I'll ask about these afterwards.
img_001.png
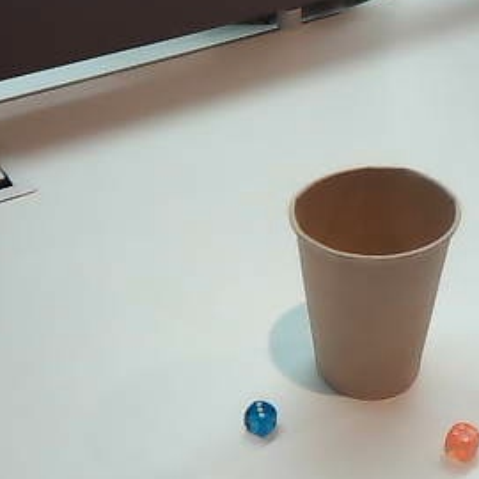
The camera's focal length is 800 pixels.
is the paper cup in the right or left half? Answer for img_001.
right
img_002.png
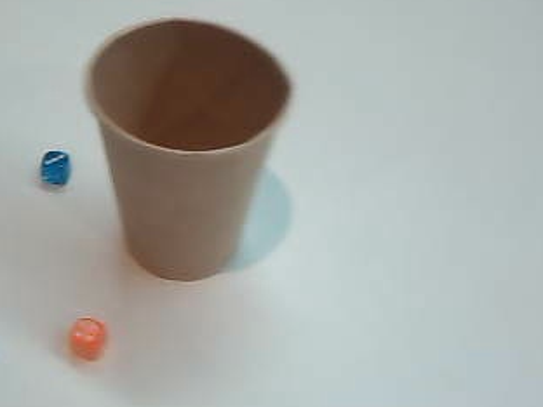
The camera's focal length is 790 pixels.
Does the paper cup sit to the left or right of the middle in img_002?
left
